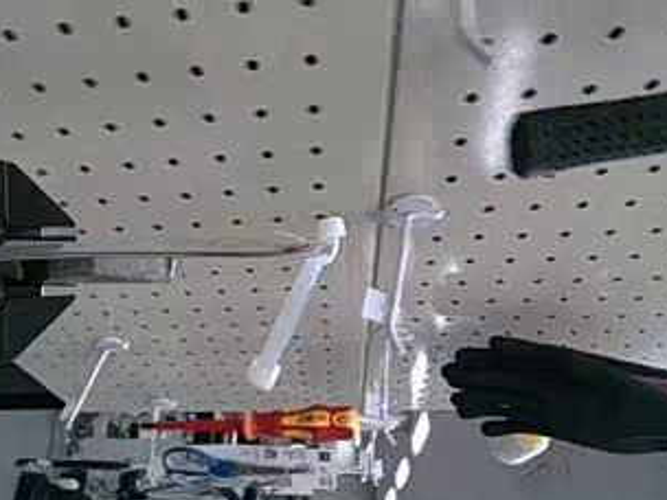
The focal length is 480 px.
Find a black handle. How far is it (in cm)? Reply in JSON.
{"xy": [624, 130], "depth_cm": 16.6}
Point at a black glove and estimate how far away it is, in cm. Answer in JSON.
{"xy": [569, 395], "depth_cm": 37.3}
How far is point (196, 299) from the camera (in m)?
0.419
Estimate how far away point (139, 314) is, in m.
0.445
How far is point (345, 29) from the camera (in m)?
0.224
